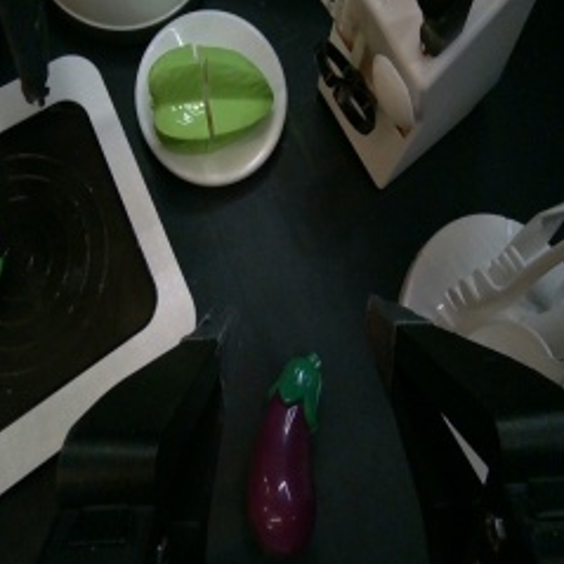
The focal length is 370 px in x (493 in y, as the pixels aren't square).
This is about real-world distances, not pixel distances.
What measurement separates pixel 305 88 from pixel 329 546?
22.1cm

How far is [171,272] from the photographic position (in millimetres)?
206

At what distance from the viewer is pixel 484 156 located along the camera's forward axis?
0.27 meters

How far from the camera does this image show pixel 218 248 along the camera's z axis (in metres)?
0.23

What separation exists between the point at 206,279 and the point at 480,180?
198 millimetres

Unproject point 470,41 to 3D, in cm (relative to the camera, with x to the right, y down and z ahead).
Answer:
(9.3, -8.9, 17.9)

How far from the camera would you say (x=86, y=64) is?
0.23 meters

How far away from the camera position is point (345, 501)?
0.677ft

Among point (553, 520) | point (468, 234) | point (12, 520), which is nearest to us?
point (553, 520)

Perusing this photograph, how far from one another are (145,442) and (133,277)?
148mm

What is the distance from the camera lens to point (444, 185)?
258mm

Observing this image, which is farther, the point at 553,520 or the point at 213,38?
the point at 213,38

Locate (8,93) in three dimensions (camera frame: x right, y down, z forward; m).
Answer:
(-0.167, -0.086, 0.223)

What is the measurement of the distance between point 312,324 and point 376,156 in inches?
3.59

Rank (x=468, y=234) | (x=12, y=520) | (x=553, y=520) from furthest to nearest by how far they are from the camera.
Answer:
(x=468, y=234) → (x=12, y=520) → (x=553, y=520)

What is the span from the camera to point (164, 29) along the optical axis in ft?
0.81

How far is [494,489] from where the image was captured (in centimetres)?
7.4

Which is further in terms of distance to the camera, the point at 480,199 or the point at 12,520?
the point at 480,199

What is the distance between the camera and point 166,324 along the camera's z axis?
200 millimetres

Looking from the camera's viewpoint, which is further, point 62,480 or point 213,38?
point 213,38

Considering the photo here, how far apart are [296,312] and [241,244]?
4.7 cm

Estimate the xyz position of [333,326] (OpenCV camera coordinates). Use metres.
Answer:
(0.032, 0.021, 0.227)

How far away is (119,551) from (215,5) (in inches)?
11.00
